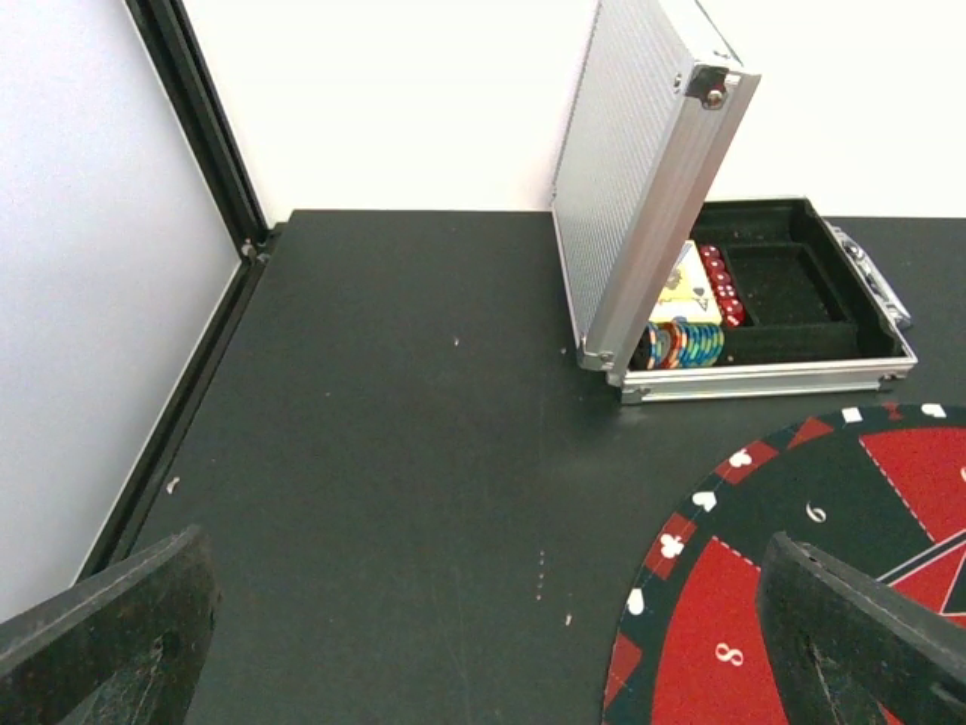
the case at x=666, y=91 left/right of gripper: right
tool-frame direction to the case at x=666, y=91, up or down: up
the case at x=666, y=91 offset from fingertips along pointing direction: 9.4 inches
